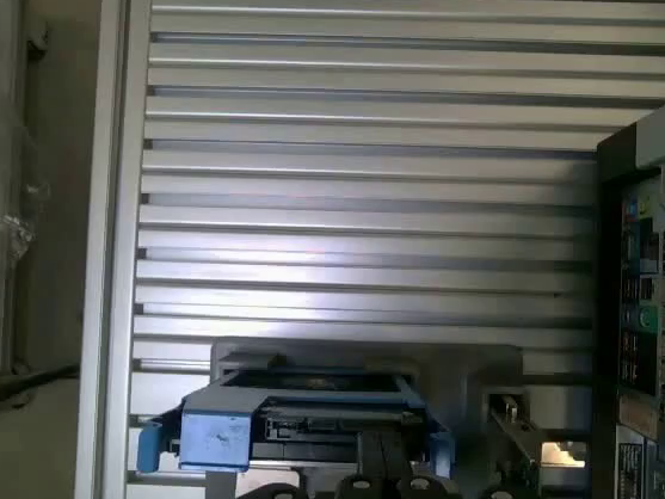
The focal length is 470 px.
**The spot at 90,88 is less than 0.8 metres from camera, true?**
no

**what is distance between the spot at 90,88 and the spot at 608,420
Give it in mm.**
Around 1348 millimetres.

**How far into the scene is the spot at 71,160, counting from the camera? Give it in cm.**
Close to 122.4 centimetres.

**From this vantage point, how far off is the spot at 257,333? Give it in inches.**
About 13.0 inches.

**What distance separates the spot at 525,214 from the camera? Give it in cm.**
32.8 centimetres.

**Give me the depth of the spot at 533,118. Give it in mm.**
It's 333 millimetres away.

